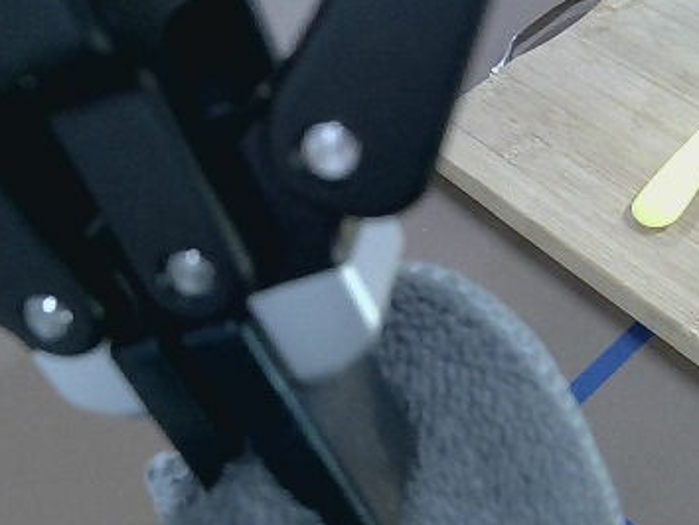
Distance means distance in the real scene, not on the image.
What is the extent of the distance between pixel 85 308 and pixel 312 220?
2.9 centimetres

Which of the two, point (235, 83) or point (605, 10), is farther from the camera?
point (605, 10)

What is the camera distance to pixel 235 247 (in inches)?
3.91

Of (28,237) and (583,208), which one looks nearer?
(28,237)

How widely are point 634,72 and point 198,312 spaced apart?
446mm

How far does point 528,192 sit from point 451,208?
4.1 cm

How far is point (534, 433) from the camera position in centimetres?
13.5

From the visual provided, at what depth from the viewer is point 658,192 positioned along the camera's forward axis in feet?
1.459

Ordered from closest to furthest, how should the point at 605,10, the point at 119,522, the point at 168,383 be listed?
the point at 168,383 < the point at 119,522 < the point at 605,10

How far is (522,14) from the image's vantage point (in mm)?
566

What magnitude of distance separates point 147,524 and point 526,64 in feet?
1.044

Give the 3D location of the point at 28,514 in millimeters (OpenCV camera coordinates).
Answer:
(-149, 117, 412)

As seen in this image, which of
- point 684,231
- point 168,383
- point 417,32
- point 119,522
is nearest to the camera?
point 417,32

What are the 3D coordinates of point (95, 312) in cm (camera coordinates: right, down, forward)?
(-3.0, 0.6, 10.6)

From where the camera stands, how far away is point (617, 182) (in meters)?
0.459

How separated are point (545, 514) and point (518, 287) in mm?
318

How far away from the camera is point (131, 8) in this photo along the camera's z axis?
87 millimetres

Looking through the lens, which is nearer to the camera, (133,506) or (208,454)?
(208,454)

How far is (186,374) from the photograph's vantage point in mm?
111

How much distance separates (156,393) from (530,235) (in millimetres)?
367

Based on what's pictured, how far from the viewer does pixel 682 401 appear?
1.313 feet

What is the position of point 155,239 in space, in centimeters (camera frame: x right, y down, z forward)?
(-2.1, -0.2, 9.8)

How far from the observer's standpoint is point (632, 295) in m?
0.421
